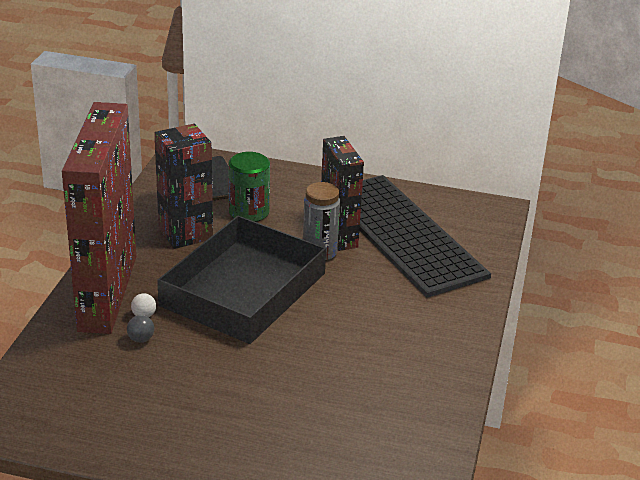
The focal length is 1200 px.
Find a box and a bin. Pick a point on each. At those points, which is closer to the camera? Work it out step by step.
Box: pixel (100, 216), depth: about 176.4 cm
Bin: pixel (242, 278), depth: about 202.0 cm
Compare the depths: 176.4 < 202.0
Closer to the camera: box
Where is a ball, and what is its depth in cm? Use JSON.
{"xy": [143, 305], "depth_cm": 190.0}
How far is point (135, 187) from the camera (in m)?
2.253
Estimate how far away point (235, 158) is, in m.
2.138
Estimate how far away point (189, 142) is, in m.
2.004
